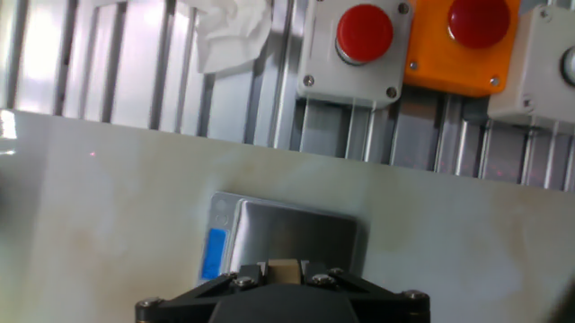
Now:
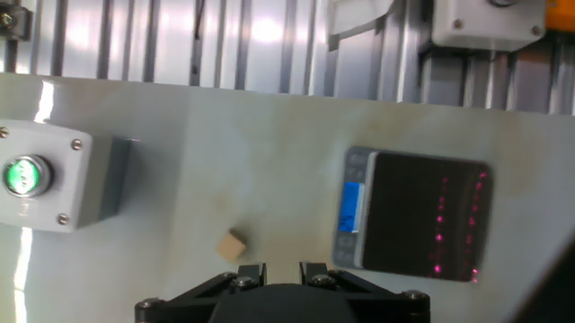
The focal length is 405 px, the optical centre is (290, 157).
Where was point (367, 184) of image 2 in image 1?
[233, 233]
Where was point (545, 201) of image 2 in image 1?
[419, 261]
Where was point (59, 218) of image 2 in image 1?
out of view
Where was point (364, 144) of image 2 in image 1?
[234, 190]
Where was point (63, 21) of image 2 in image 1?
out of view
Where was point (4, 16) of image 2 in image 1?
out of view
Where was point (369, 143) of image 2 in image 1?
[241, 188]
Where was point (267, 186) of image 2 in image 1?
[127, 226]
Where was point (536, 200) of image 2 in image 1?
[409, 259]
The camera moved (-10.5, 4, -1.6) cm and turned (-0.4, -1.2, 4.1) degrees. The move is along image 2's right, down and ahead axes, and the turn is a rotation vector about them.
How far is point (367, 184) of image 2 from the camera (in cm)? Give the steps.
Match in image 1: (233, 233)
Lens distortion: small
With the camera's turn undone = (233, 233) rotated by (0.4, 1.2, -4.1) degrees = (247, 233)
Shift in x = 247 − 367 = -120 px
Pixels from centre = 247 − 290 = -43 px
Depth = (focal length × move right − pixels from centre × move ahead) / shift = (405 × (-10.5) − (-43) × (-1.6)) / (-120) = (-4252.5 − 68.8) / (-120) = -4321.3 / (-120) = 36.0 cm
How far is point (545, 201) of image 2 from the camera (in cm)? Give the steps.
Match in image 1: (419, 261)
Lens distortion: small
With the camera's turn undone = (419, 261) rotated by (0.4, 1.2, -4.1) degrees = (435, 249)
Shift in x = 435 − 545 = -110 px
Pixels from centre = 435 − 290 = 145 px
Depth = (focal length × move right − pixels from centre × move ahead) / shift = (405 × (-10.5) − 145 × (-1.6)) / (-110) = (-4252.5 − (-232)) / (-110) = -4020.5 / (-110) = 36.5 cm
